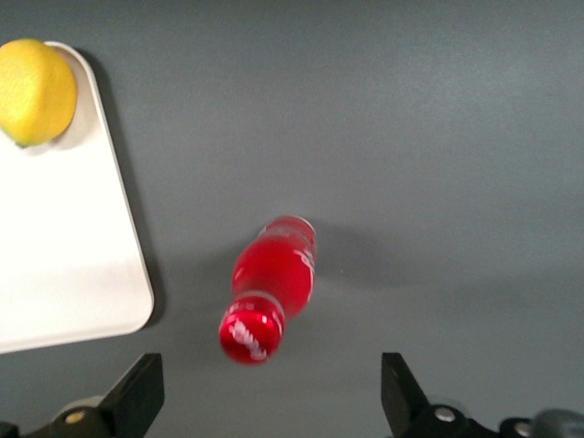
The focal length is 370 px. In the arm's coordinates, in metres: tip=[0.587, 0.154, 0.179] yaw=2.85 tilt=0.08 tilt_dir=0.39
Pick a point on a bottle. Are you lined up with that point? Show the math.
Bottle: at (273, 280)
Spot straight below the gripper: (270, 352)
Gap right in the picture: about -0.003 m
Gap up in the picture: about 0.020 m
Picture right, in the arm's axes = (cos(yaw), sin(yaw)) = (cos(2.85), sin(2.85)) = (-0.958, 0.287)
Picture up, in the arm's axes = (-sin(yaw), cos(yaw)) = (-0.287, -0.958)
Move = gap right * picture right + gap up * picture up = -0.003 * (-0.958, 0.287) + 0.020 * (-0.287, -0.958) = (-0.003, -0.020) m
Goal = tip + move = (0.587, 0.154) + (-0.003, -0.020) = (0.584, 0.134) m
Distance to move = sqrt((-0.003)^2 + (-0.020)^2) = 0.02022 m
Lined up (within 0.02 m)? 0.02022 >= 0.02, so no
